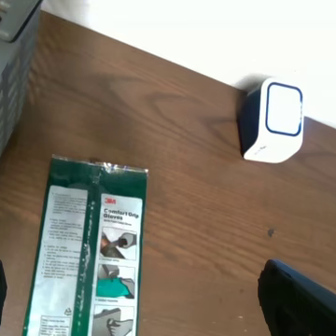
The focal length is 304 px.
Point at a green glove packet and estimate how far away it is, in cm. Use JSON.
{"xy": [95, 252], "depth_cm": 40.3}
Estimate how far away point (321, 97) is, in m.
0.567
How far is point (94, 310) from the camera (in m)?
0.377
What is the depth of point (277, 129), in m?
0.490
